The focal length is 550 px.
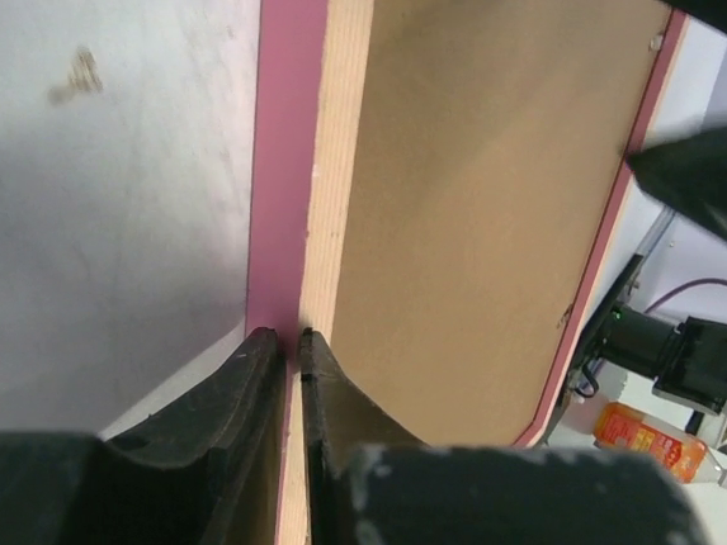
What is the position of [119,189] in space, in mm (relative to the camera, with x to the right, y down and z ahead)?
(-49, -17, 106)

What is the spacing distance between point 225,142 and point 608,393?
3.149ft

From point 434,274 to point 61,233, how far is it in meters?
0.15

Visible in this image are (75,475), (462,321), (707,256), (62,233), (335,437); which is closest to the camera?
(75,475)

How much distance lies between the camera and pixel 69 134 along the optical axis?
9.4cm

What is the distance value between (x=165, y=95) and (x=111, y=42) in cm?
1.5

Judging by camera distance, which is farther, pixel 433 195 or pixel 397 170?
pixel 433 195

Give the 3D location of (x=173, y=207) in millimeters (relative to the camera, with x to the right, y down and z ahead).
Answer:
(-42, -14, 118)

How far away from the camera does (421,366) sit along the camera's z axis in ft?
0.82

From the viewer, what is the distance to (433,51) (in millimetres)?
171

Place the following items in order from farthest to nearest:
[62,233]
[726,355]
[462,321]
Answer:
[726,355] > [462,321] > [62,233]

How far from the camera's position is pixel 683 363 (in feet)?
1.82

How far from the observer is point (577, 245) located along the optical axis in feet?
1.25

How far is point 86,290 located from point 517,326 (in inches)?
10.92

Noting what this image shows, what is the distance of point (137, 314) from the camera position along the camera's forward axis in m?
0.12

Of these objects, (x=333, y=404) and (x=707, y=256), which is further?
(x=707, y=256)

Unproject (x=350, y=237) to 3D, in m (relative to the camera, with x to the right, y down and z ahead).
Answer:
(-0.004, -0.011, 0.170)

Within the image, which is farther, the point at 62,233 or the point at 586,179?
the point at 586,179

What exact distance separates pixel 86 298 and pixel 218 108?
0.163ft

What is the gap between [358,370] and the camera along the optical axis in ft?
0.66

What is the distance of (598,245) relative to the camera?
409 millimetres

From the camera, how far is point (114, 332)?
0.12 meters
